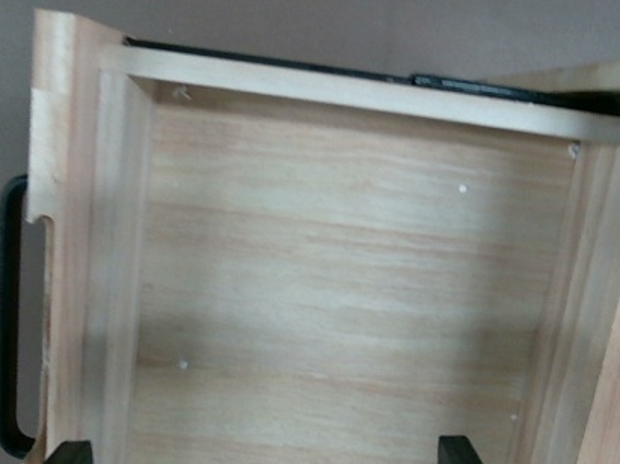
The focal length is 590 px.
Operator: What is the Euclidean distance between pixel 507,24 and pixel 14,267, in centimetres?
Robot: Looks like 46.9 centimetres.
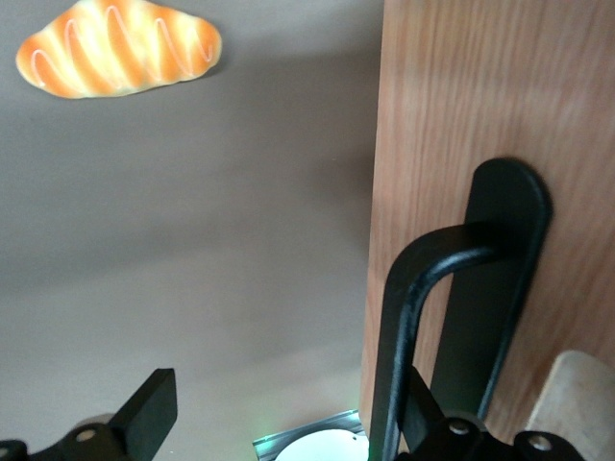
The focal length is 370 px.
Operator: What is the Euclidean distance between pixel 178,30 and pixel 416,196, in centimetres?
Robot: Looks like 21.1 centimetres.
